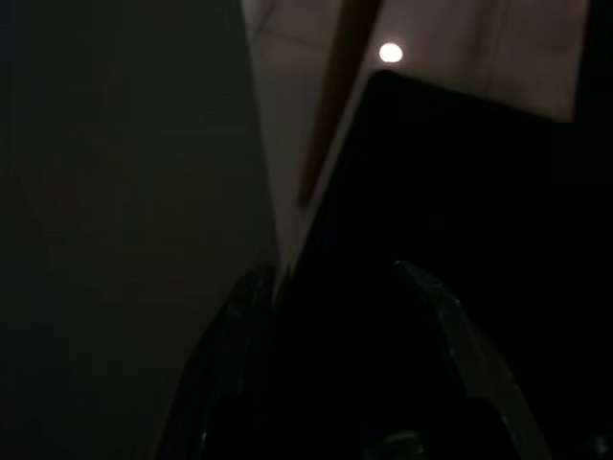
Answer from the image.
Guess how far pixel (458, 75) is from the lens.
Around 93.9 centimeters.
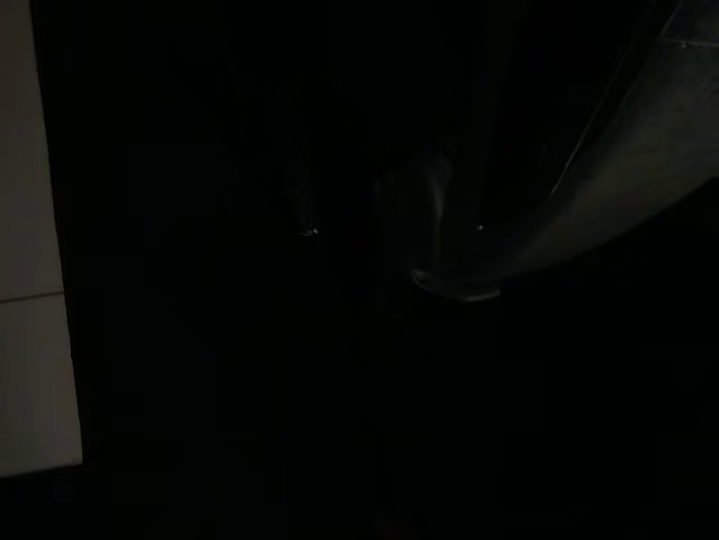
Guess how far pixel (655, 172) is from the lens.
Around 14.8 centimeters.
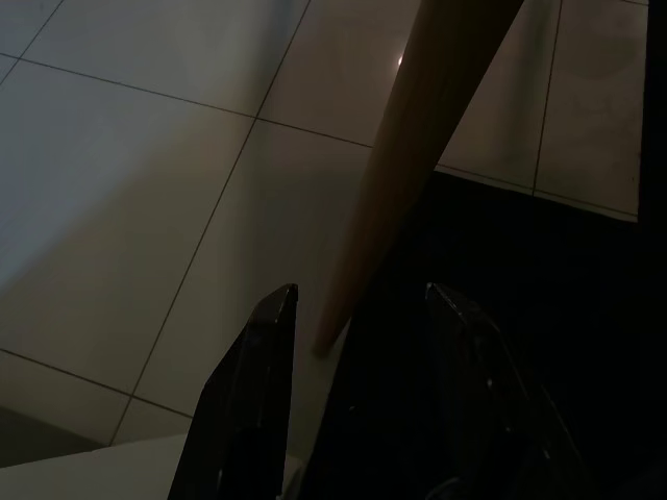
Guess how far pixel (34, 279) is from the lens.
Around 79.0 centimeters.
